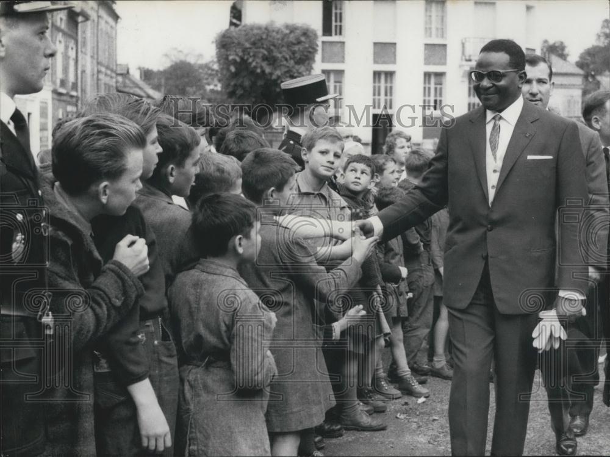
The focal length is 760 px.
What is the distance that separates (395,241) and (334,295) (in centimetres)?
215

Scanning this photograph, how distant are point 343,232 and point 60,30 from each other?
81.1 ft

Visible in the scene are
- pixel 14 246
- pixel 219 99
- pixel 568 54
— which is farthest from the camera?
pixel 568 54

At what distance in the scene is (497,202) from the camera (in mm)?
3924

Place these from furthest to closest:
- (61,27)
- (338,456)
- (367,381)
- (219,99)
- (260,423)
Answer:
1. (219,99)
2. (61,27)
3. (367,381)
4. (338,456)
5. (260,423)

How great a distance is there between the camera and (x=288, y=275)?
12.9ft

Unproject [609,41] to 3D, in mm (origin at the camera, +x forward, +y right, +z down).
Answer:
(22156, 8848, -5438)

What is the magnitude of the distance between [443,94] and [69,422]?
2914 cm

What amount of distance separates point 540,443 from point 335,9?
29.7m

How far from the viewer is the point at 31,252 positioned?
8.67 ft

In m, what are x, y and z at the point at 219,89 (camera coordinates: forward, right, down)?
(34.50, -3.88, -6.26)

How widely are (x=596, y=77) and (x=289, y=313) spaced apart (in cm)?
3993

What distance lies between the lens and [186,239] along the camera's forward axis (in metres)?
3.46

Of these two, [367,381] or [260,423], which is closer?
[260,423]

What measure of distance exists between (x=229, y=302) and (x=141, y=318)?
38 cm

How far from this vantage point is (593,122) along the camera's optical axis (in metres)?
5.82

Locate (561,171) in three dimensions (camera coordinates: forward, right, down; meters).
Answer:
(3.89, 1.31, -0.29)

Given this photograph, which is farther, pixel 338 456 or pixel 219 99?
pixel 219 99

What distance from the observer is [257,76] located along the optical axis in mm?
30359

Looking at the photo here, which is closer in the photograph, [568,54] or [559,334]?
[559,334]

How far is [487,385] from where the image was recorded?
12.8 feet

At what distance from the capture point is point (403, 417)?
554 centimetres

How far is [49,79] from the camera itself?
25266 millimetres
